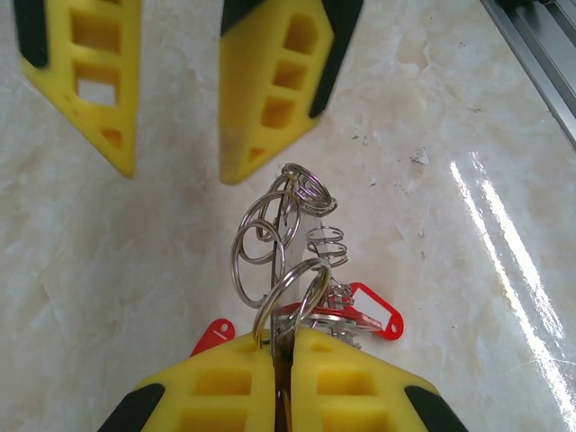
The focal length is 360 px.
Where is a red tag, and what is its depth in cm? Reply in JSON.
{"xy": [369, 301], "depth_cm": 23.2}
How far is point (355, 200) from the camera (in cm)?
27.8
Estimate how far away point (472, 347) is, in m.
0.222
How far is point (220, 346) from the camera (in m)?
0.081
